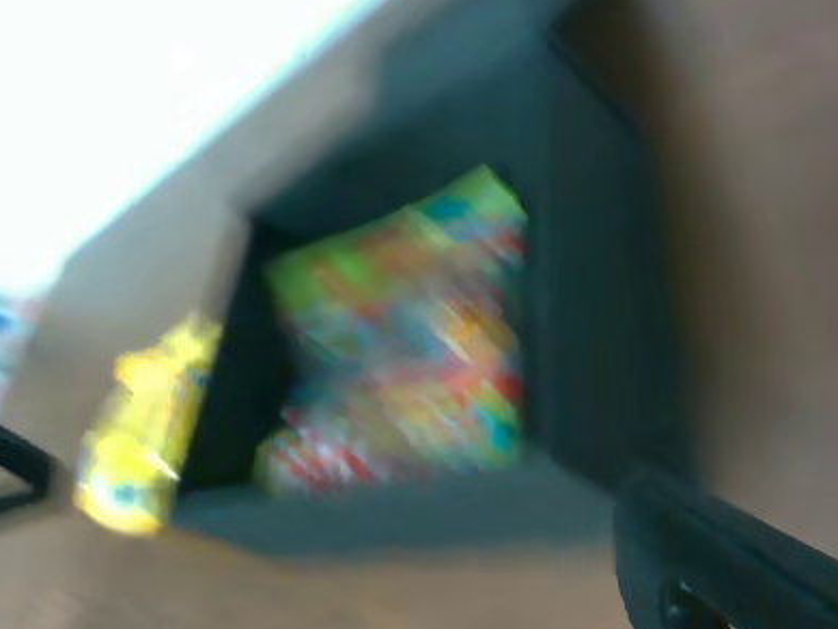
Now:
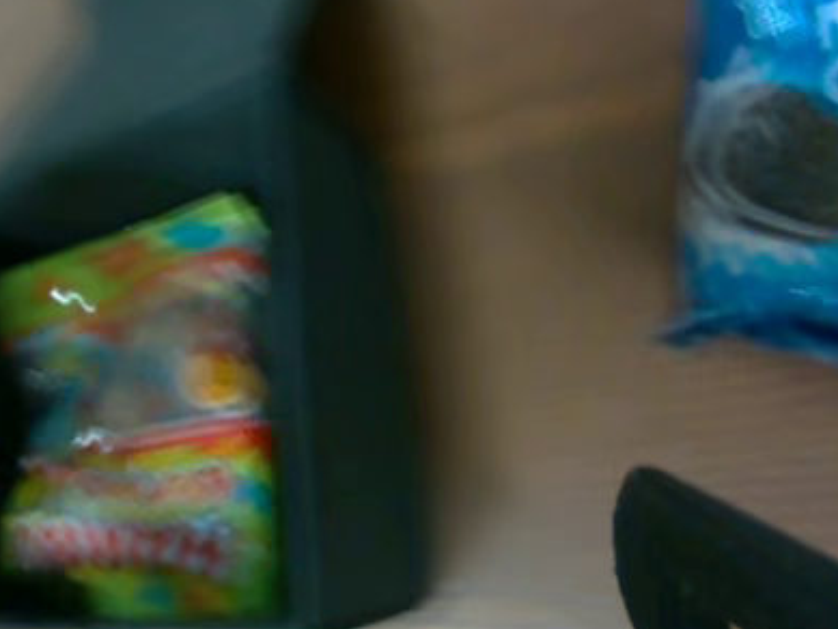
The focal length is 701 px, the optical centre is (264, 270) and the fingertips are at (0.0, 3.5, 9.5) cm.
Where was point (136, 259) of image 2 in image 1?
[399, 235]
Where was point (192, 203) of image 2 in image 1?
[452, 184]
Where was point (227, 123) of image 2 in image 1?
[486, 101]
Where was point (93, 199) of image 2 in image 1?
[364, 177]
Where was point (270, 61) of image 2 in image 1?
[530, 32]
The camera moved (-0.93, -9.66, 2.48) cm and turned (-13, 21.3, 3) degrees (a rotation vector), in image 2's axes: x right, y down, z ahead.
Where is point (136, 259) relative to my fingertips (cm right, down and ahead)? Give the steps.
In image 1: (399, 235)
Lens distortion: small
Corrected for the turn = (399, 235) rotated by (13, -21.3, -3) degrees = (128, 69)
Shift in y = 69 − 259 = -190 px
Pixels from centre = 69 − 270 = -201 px
Depth = (focal length × move down − pixels from centre × move ahead) ÷ shift = (701 × (-9.66) − (-201) × 2.48) ÷ (-190) = (-6771.66 − (-498.48)) ÷ (-190) = -6273.18 ÷ (-190) = 33.0 cm
Right of the camera = (x − centre x) × depth ÷ focal length = (136 − 264) × 33.0 ÷ 701 = -6.0 cm
Down from the camera = (y − centre y) × depth ÷ focal length = (259 − 270) × 33.0 ÷ 701 = -0.5 cm
Offset = (right, down, depth) − fingertips = (-6.0, -0.5, 33.0) − (0.0, 3.5, 9.5) = (-6.0, -4.0, 23.5) cm
Is that point where the fingertips would close? no
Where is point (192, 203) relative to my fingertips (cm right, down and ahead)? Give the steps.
In image 1: (452, 184)
Lens distortion: small
Corrected for the turn = (452, 184) rotated by (13, -21.3, -3) degrees = (180, 15)
Shift in y = 15 − 203 = -188 px
Pixels from centre = 15 − 270 = -255 px
Depth = (focal length × move down − pixels from centre × move ahead) ÷ shift = (701 × (-9.66) − (-255) × 2.48) ÷ (-188) = (-6771.66 − (-632.4)) ÷ (-188) = -6139.26 ÷ (-188) = 32.7 cm
Right of the camera = (x − centre x) × depth ÷ focal length = (192 − 264) × 32.7 ÷ 701 = -3.4 cm
Down from the camera = (y − centre y) × depth ÷ focal length = (203 − 270) × 32.7 ÷ 701 = -3.1 cm
Offset = (right, down, depth) − fingertips = (-3.4, -3.1, 32.7) − (0.0, 3.5, 9.5) = (-3.4, -6.6, 23.2) cm
Is that point where the fingertips would close? no
